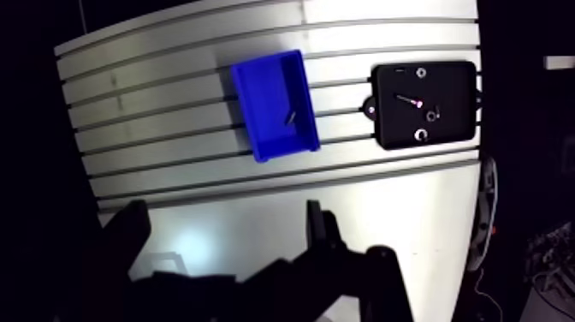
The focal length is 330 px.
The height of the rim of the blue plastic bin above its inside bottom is 7.0 cm.
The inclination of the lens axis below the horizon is 71 degrees.
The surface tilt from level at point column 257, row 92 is 3 degrees.
